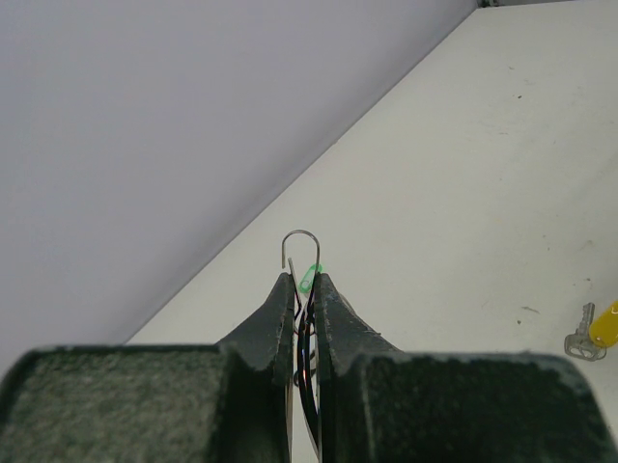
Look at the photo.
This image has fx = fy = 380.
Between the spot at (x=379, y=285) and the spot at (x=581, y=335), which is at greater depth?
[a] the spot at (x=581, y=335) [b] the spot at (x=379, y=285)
b
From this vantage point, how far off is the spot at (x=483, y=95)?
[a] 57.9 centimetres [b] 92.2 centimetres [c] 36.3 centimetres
a
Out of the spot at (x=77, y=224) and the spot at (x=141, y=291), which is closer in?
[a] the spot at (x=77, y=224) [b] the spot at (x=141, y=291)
a
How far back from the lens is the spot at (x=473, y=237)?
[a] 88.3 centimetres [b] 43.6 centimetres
b
